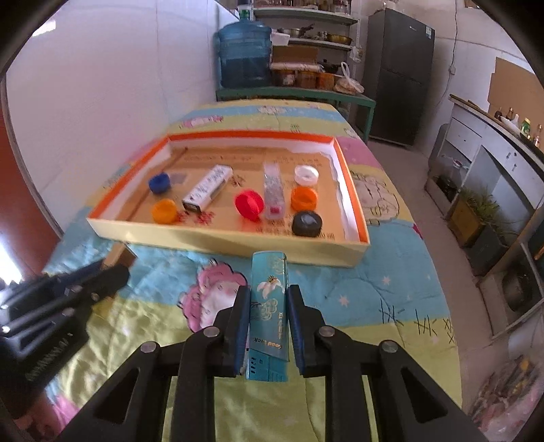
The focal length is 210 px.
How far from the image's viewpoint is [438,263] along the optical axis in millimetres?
792

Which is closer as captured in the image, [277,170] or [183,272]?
[183,272]

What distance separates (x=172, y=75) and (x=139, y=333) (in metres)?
0.675

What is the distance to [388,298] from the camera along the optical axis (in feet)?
0.517

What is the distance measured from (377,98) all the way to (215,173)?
200.5cm

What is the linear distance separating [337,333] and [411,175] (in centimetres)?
177.8

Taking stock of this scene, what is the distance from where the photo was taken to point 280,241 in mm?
162

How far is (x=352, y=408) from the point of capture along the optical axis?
4.0 centimetres

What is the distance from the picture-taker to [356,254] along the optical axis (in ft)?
0.539

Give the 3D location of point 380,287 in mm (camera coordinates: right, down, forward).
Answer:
(99, 45, 165)

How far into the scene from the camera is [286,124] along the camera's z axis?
43.5 cm

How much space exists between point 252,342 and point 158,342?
0.277 ft

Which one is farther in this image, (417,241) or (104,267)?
(417,241)

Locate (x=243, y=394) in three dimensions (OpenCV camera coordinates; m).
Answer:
(-0.017, 0.105, 0.110)

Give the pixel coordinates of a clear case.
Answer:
[274,192]

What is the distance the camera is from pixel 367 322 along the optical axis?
0.475 feet

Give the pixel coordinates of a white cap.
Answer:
[306, 174]

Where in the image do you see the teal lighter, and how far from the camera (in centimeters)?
(269,306), 11.3 centimeters

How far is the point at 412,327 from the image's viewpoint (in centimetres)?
13.6

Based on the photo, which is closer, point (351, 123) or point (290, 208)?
point (290, 208)
